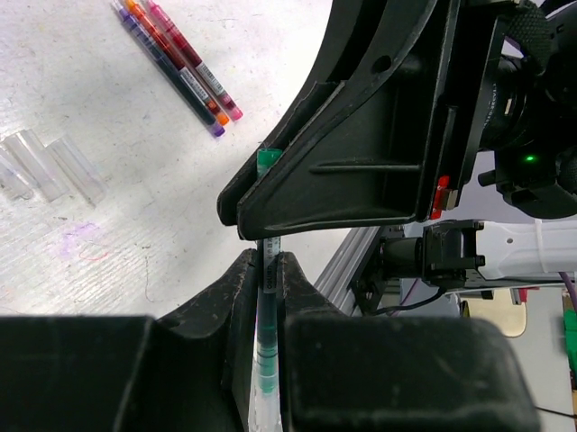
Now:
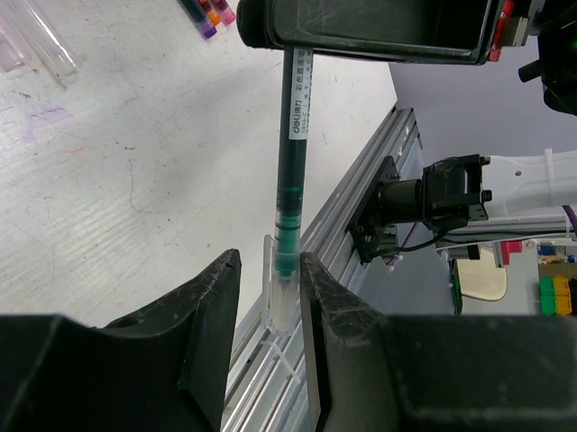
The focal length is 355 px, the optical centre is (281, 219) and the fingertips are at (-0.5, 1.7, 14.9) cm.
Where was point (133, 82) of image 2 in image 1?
[151, 188]
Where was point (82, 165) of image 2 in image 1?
[106, 269]
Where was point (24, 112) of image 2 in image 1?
[62, 232]
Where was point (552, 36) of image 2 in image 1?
[505, 153]
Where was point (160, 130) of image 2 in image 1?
[173, 227]
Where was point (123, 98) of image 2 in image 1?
[141, 204]
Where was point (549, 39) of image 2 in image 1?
[503, 156]
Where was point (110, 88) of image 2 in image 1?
[131, 198]
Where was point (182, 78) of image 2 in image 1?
[193, 176]
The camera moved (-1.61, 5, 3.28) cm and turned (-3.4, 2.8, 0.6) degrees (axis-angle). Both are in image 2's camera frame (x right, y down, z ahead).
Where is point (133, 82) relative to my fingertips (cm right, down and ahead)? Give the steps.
In image 1: (151, 188)
Lens distortion: small
Without the rotation = (151, 188) rotated by (3.4, -2.8, -0.6) degrees = (130, 167)
Disparity in y = 167 - 82 = 85 px
Pixels from centre = 167 - 219 = -52 px
Depth = (focal length * move down - pixels from centre * move ahead) / disparity = (355 * 5 - (-52) * 3.28) / 85 = (1775 - (-170.56)) / 85 = 1945.56 / 85 = 22.9 cm
Right of the camera: about -9.6 cm
Down from the camera: about -9.0 cm
From the fingertips = (right, down, depth) - fingertips = (-9.6, -9.0, 22.9) - (-0.5, 1.7, 14.9) = (-9.1, -10.7, 8.0) cm
Would the fingertips close on that exact spot? no
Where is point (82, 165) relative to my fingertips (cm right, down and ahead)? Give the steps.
In image 1: (106, 269)
Lens distortion: small
Without the rotation = (106, 269) rotated by (3.4, -2.8, -0.6) degrees = (86, 251)
Disparity in y = 251 - 165 = 86 px
Pixels from centre = 251 - 219 = 32 px
Depth = (focal length * move down - pixels from centre * move ahead) / disparity = (355 * 5 - 32 * 3.28) / 86 = (1775 - 104.96) / 86 = 1670.04 / 86 = 19.4 cm
Right of the camera: about -11.0 cm
Down from the camera: about -3.0 cm
From the fingertips = (right, down, depth) - fingertips = (-11.0, -3.0, 19.4) - (-0.5, 1.7, 14.9) = (-10.5, -4.7, 4.5) cm
Would the fingertips close on that exact spot? no
